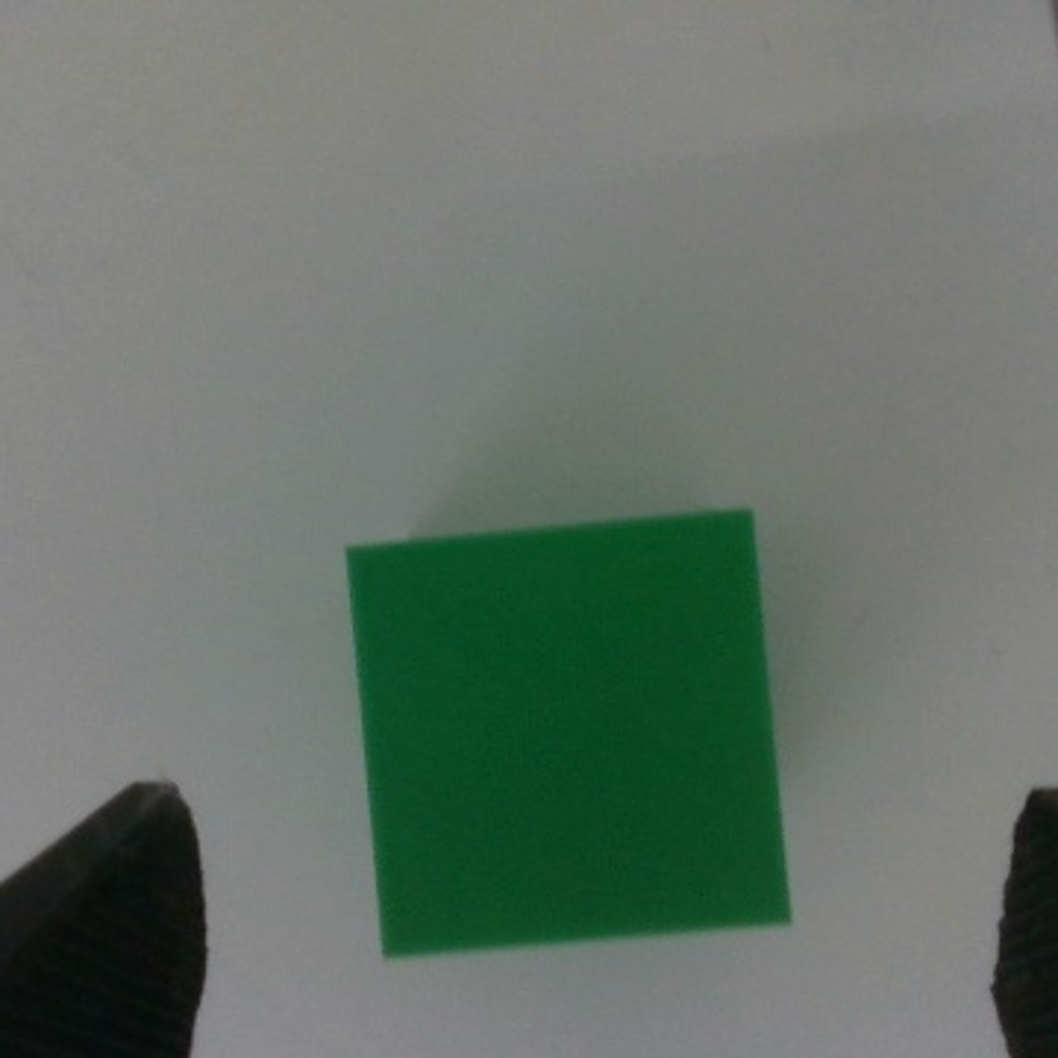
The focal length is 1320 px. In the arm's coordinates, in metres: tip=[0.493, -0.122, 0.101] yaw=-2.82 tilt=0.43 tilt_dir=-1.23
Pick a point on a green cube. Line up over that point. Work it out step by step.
Green cube: pixel (565, 730)
Where the gripper would land: (587, 836)
Error right in the picture ≈ -0.003 m
Error up in the picture ≈ 0.013 m
Picture right, in the arm's axes = (cos(yaw), sin(yaw)) = (cos(-2.82), sin(-2.82)) = (-0.949, -0.316)
Picture up, in the arm's axes = (-sin(yaw), cos(yaw)) = (0.316, -0.949)
Move = error right × picture right + error up × picture up = -0.003 × (-0.949, -0.316) + 0.013 × (0.316, -0.949) = (0.007, -0.011) m
Goal = tip + move = (0.493, -0.122) + (0.007, -0.011) = (0.500, -0.133) m
Length of the move = √(0.007² + (-0.011)²) = 0.013 m
Lined up to begin with (within 0.02 m)? 0.013 < 0.02, so yes
